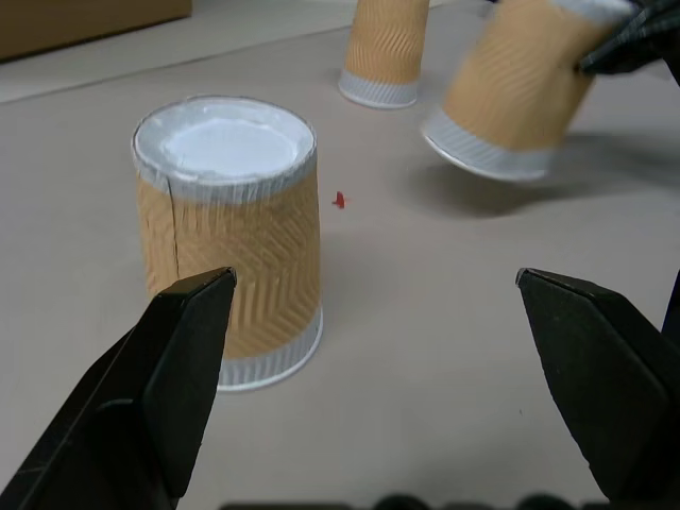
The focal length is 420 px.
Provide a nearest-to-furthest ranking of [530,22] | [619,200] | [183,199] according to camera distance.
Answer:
[183,199] < [530,22] < [619,200]

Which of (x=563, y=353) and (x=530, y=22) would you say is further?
(x=530, y=22)

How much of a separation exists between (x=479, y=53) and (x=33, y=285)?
0.241 m

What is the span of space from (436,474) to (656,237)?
8.76 inches

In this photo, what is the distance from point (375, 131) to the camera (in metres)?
0.318

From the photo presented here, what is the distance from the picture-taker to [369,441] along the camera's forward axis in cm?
15.2

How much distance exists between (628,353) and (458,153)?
0.180 metres

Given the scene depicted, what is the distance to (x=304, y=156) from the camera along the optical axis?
0.131 m

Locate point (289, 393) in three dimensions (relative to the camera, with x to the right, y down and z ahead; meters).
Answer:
(-0.019, 0.053, 0.161)

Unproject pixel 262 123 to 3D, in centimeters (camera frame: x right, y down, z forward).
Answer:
(-2.6, -4.5, 14.3)

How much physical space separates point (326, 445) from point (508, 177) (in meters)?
0.170

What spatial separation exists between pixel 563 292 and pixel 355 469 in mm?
98

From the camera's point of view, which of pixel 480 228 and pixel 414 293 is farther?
pixel 480 228

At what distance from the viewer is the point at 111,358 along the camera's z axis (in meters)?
0.066

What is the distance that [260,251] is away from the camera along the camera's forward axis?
132 mm

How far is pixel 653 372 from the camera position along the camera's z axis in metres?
0.061

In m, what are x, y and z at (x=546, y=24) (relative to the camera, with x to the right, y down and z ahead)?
(0.098, -0.110, 0.198)

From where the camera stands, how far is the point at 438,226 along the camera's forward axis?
0.246 meters

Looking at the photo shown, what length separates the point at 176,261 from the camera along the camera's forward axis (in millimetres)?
129

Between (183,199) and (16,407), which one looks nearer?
(183,199)

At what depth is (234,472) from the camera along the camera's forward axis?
0.138 m

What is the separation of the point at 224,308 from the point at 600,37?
220mm

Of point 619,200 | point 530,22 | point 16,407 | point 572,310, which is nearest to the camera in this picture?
point 572,310
